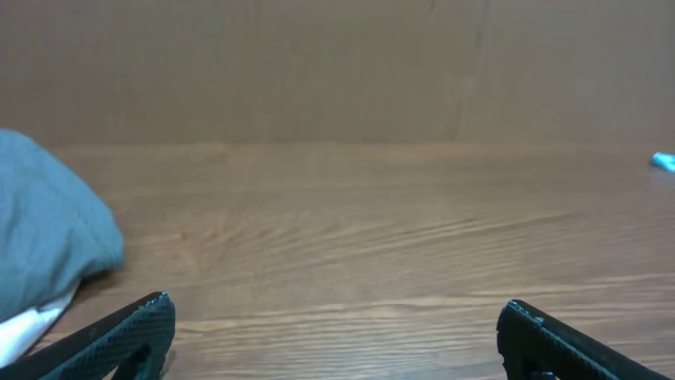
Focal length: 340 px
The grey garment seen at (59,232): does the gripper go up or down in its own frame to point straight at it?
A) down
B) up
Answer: A
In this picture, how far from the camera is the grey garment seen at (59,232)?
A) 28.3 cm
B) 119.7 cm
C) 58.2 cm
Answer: A
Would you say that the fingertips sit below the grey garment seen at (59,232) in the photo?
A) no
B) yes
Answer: B
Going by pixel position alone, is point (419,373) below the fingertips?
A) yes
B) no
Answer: A
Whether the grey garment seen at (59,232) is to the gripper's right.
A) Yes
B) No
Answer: B
